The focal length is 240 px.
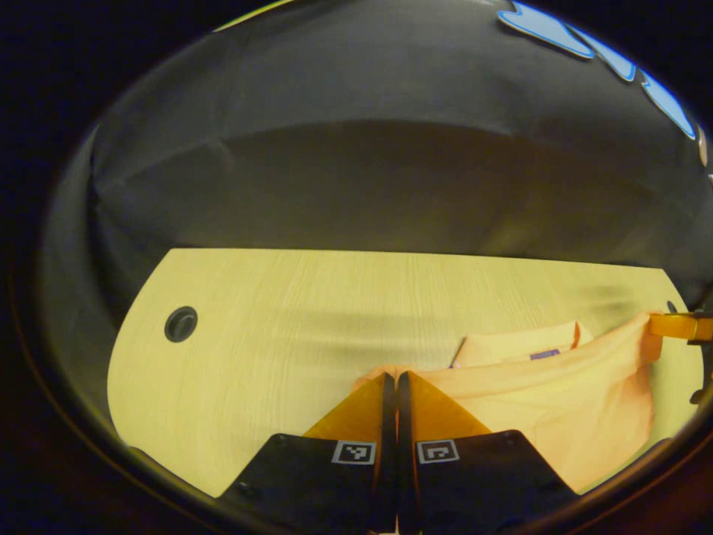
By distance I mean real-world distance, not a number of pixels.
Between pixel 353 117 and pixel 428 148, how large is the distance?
8.2cm

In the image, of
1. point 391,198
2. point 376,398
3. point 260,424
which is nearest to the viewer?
point 376,398

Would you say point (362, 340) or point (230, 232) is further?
point (230, 232)

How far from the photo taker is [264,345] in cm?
21.3

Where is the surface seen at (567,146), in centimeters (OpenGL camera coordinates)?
(22.1, 15.7, -14.8)

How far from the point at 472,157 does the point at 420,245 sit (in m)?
0.141

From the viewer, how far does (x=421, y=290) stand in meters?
0.260

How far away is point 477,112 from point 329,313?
0.273 m

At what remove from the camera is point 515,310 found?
0.738 ft

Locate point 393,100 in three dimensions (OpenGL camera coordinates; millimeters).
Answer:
(25, 175, -167)

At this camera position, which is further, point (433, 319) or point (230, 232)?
point (230, 232)

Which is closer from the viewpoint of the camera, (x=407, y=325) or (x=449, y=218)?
(x=407, y=325)

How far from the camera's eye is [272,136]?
0.678ft

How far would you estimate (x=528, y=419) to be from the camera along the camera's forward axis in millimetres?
121

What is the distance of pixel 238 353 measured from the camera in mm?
206

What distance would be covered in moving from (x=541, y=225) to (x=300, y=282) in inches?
12.58

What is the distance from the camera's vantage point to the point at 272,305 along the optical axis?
0.252m

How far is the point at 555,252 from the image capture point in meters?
0.267

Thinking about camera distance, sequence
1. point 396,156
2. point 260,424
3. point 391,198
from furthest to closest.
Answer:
point 391,198
point 396,156
point 260,424

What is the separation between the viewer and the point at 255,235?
311 millimetres

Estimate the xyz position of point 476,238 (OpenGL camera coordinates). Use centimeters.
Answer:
(15.1, 4.4, -27.2)

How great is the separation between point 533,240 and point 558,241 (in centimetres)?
4.9

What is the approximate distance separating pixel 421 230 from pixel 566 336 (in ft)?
0.753
